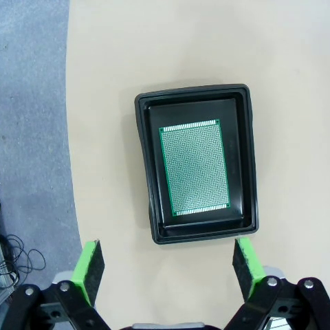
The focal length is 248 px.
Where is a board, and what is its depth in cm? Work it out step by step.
Pixel: (195, 169)
Endpoints: (188, 123), (201, 211)
Apparent span = sqrt((201 - 188)^2 + (211 - 123)^2) = 89 px
Physical span: about 11.9 cm
Depth = focal length * physical span / apparent span = 248 * 11.9 / 89 = 33.2 cm
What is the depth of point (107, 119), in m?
0.319
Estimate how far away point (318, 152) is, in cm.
32.1
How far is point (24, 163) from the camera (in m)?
1.200
